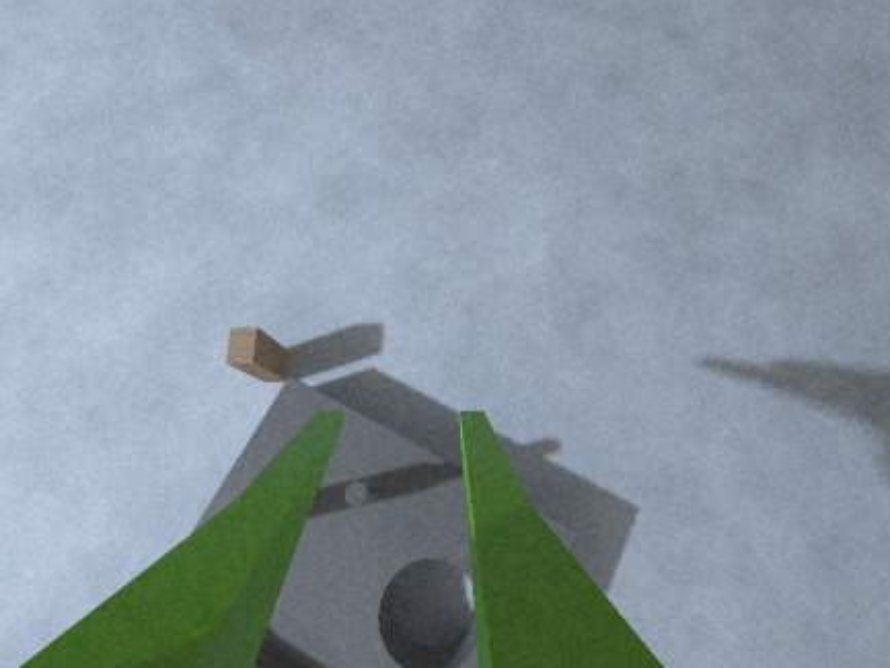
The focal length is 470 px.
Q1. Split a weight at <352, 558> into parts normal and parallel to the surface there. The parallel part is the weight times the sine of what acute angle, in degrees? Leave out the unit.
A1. 0

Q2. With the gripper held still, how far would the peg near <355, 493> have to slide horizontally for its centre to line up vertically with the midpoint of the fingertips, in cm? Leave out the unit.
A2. 3.4

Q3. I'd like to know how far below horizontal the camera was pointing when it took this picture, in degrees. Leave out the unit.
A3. 74

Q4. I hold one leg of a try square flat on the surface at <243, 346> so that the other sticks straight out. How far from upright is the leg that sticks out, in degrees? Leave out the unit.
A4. 1

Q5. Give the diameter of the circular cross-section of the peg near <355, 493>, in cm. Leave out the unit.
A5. 0.9

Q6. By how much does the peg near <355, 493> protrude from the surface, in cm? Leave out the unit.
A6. 5.0

